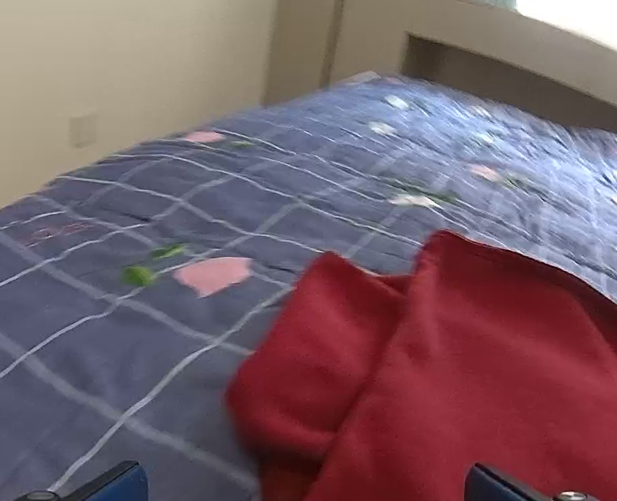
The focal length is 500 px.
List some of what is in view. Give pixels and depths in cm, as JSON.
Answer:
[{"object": "garment", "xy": [470, 392], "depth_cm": 21.8}]

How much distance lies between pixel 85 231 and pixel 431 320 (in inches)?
9.49

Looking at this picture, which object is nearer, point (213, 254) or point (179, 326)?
point (179, 326)

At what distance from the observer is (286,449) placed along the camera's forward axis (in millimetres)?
172

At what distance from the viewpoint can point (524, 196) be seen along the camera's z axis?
579 mm

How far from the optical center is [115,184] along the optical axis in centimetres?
40.0

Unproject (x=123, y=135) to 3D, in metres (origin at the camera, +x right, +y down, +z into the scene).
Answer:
(-0.548, -0.362, 1.408)

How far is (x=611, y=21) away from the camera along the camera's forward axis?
180.6 cm

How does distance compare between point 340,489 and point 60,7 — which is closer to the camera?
point 340,489

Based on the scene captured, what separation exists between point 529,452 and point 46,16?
4.198 feet

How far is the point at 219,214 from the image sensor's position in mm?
378

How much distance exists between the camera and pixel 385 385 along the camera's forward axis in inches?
7.87

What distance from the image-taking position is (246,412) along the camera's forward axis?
180 mm

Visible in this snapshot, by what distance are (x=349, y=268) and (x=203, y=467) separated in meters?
0.15

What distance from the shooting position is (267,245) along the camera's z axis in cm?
34.9

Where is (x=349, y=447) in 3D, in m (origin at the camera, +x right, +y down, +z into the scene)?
(0.015, 0.069, 0.166)

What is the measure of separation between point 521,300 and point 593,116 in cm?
176.2

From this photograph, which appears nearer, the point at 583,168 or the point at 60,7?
the point at 583,168
